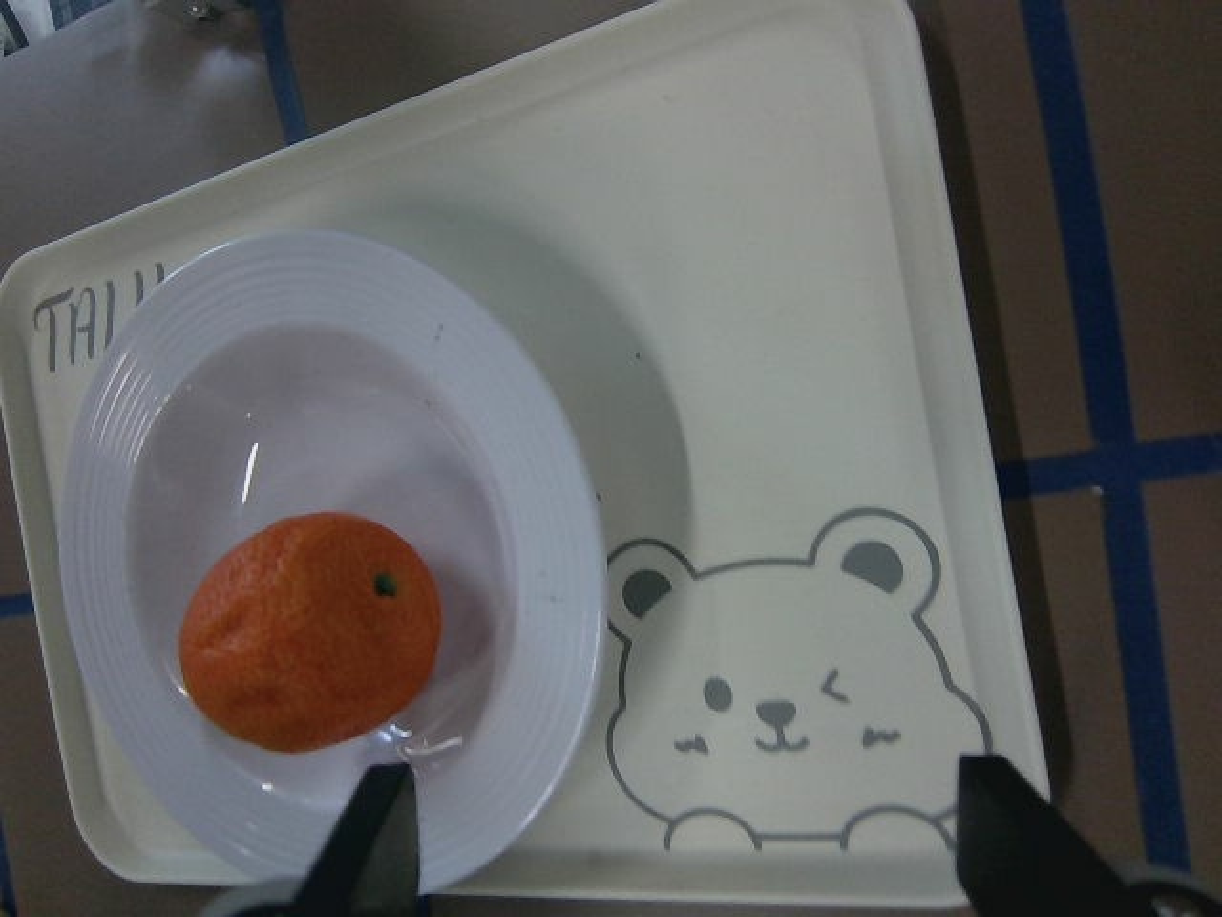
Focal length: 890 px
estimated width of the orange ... 0.078 m
